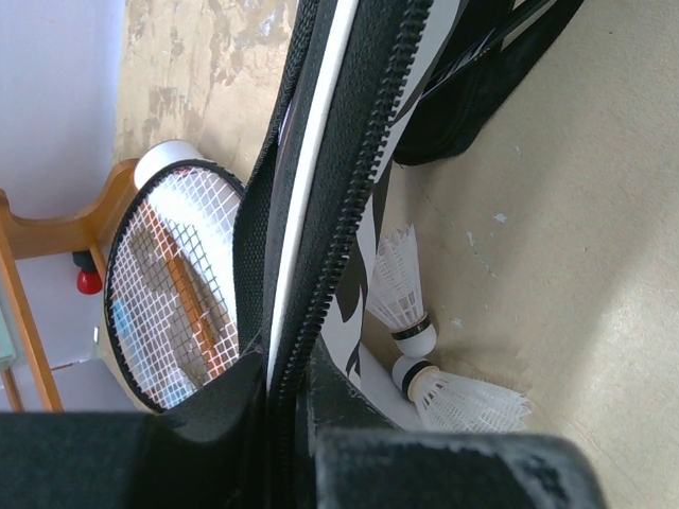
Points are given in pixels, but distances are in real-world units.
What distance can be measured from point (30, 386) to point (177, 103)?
0.314 m

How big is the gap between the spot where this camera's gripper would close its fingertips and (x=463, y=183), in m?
0.167

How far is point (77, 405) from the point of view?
0.651 meters

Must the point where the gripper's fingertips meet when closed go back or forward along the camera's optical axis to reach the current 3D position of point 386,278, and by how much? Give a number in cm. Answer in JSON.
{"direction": "forward", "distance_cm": 15.0}

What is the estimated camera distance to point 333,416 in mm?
80

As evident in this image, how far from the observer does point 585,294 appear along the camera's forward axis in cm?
24.0

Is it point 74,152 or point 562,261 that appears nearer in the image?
point 562,261

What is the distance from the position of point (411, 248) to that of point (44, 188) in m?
0.479

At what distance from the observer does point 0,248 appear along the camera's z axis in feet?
1.284

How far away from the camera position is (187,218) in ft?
1.165

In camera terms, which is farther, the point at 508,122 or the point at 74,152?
the point at 74,152

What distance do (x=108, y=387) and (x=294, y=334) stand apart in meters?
0.720

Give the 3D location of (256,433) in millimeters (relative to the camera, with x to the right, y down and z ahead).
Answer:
(-13, 27, 68)

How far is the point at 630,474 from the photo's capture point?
24.0 centimetres

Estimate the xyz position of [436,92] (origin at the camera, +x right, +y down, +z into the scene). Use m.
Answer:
(0.052, -0.088, 0.250)

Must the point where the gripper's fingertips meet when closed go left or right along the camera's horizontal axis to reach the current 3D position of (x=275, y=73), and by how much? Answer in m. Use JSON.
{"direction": "left", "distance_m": 0.036}

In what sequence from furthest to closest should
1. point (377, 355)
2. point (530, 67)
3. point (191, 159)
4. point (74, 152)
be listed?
point (74, 152)
point (191, 159)
point (377, 355)
point (530, 67)

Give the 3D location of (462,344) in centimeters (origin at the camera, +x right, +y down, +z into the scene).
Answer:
(7.6, 5.6, 28.9)

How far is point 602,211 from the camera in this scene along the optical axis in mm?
229

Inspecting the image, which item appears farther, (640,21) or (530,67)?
(530,67)

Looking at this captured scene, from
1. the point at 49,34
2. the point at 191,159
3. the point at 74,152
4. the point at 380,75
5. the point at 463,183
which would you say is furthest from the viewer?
the point at 74,152

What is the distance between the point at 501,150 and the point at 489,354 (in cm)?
12.0

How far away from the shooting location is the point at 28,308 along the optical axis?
1.262ft

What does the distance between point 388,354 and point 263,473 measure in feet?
0.818

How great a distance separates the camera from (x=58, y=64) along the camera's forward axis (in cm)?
48.4

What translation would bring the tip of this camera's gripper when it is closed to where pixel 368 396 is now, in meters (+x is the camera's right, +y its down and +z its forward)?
(0.032, 0.062, 0.137)

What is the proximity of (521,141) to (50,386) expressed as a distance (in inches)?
15.72
